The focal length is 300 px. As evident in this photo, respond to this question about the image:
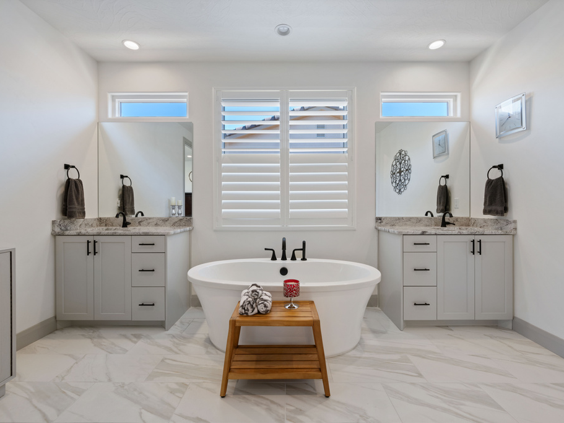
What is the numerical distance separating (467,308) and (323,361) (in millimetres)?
1643

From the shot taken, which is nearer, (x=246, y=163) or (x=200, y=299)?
(x=200, y=299)

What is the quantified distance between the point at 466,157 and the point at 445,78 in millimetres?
855

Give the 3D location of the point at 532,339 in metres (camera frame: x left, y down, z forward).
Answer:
(-1.99, 1.02, 2.36)

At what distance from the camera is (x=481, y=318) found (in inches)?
102

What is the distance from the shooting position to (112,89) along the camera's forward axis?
10.3 ft

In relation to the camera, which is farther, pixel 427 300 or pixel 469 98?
pixel 469 98

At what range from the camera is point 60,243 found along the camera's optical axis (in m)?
2.62

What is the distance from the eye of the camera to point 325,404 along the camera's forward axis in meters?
1.62

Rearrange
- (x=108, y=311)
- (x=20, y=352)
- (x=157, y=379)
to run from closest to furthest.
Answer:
(x=157, y=379), (x=20, y=352), (x=108, y=311)

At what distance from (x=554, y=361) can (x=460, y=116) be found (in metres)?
2.32

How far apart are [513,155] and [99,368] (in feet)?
11.7

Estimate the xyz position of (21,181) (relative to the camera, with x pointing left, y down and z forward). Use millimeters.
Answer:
(1949, -227, 2259)

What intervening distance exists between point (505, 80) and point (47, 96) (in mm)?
3921

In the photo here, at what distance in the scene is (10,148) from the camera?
2175 mm

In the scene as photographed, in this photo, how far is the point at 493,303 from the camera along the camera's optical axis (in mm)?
2588

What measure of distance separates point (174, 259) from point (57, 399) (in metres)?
1.28

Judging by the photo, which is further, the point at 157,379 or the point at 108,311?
the point at 108,311

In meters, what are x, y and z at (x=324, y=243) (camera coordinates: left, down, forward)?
(-0.45, 0.33, 3.16)

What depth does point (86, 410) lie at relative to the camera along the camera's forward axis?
5.21 ft

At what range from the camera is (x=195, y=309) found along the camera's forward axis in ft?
10.2

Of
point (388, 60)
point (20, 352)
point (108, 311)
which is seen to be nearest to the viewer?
point (20, 352)

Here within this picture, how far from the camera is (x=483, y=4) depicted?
2245 mm
